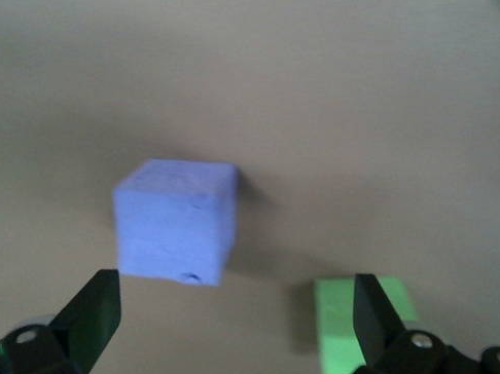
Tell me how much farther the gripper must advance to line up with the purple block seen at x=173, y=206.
6.2 centimeters.
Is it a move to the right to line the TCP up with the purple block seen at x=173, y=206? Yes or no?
no
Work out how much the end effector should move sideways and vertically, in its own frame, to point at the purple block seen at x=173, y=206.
Left 4.0 centimeters and up 2.1 centimeters.
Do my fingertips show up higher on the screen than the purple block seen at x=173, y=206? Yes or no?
No.
